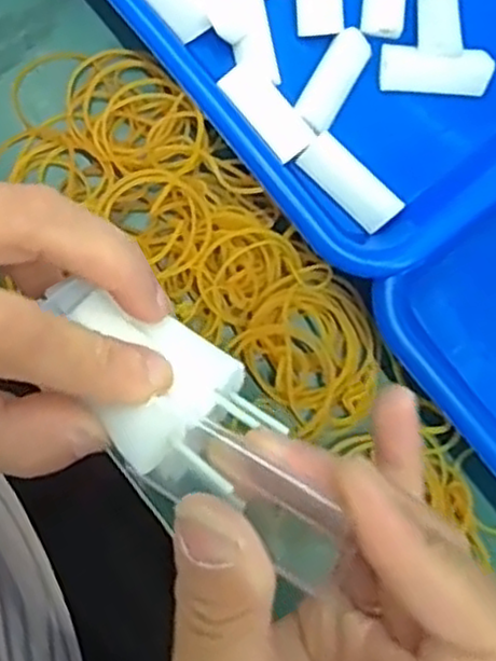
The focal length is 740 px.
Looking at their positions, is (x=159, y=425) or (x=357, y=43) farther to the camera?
(x=357, y=43)

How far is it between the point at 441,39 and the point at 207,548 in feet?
0.835

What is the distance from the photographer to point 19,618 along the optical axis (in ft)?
1.389

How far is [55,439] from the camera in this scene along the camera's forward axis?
194 millimetres

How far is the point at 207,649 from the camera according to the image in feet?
0.568

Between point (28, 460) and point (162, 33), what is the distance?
19.3 centimetres

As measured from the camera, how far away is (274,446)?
0.185 meters

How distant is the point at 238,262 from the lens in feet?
1.026

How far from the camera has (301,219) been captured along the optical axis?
1.022 ft

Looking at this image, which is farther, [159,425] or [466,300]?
[466,300]

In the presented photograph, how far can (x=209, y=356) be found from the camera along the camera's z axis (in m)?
0.213

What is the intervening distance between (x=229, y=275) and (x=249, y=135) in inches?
2.37

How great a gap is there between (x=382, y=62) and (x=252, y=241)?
0.340 feet

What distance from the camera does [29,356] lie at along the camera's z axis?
0.569 feet

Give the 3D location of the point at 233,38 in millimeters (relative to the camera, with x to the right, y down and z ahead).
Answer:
(-5, -129, 313)

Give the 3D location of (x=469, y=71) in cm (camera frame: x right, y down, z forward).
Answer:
(9.7, -11.5, 33.0)

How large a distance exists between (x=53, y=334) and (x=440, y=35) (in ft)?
0.797

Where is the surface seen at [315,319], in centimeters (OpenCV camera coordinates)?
(2.7, -0.7, 33.5)

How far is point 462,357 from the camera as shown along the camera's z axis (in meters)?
0.342

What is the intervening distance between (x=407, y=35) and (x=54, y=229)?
0.223 m
